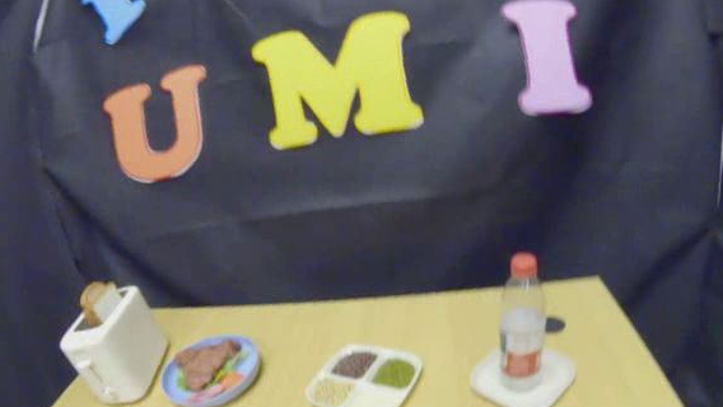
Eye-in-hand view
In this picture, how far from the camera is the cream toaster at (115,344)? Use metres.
Estimated at 0.568 metres.
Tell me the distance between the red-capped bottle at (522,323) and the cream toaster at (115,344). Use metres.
Just about 0.649 metres.
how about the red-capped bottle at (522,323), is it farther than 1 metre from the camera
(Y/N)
N.
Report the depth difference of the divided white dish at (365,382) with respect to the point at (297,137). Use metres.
Estimated -0.368 metres.
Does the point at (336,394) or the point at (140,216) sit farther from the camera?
I'd go with the point at (140,216).
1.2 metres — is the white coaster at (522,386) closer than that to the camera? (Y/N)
Y.
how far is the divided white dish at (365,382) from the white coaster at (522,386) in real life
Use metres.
approx 0.232 metres
